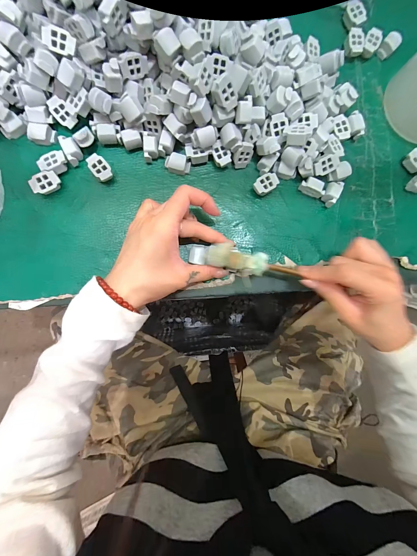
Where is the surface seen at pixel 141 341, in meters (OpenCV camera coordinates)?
(-0.140, 0.133, 0.516)

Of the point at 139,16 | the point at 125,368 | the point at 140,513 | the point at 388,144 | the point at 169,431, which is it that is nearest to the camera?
the point at 139,16

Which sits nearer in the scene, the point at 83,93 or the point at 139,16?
the point at 139,16

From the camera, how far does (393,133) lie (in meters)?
0.29

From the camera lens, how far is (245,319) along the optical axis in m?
1.02

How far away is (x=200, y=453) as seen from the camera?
0.34m

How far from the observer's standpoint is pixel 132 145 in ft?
0.85

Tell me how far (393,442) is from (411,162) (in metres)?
0.33

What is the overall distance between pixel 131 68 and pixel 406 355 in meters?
0.39

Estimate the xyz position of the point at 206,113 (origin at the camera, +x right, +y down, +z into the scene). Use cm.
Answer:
(-0.2, -15.5, 23.3)

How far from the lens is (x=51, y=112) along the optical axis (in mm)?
248

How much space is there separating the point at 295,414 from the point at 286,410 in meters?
0.01

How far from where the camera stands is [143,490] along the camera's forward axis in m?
0.26

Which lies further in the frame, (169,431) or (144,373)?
(144,373)

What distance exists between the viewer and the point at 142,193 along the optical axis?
27.3 cm

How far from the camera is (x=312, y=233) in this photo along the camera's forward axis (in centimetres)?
28.8

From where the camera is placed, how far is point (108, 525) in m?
0.22

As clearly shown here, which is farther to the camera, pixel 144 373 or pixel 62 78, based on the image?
pixel 144 373

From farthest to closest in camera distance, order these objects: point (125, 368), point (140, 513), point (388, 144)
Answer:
point (125, 368) > point (388, 144) > point (140, 513)

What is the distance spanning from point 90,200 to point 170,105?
5.00 inches

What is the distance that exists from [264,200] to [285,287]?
0.341 feet

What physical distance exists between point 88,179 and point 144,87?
109mm

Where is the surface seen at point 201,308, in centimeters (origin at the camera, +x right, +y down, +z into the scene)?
(-3.1, 12.9, 103.6)
